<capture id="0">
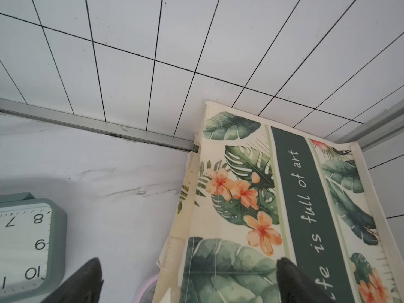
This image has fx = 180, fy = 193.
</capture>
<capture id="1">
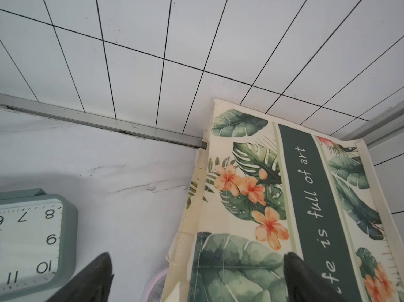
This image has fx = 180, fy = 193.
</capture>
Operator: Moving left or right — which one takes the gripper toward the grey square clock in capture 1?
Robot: left
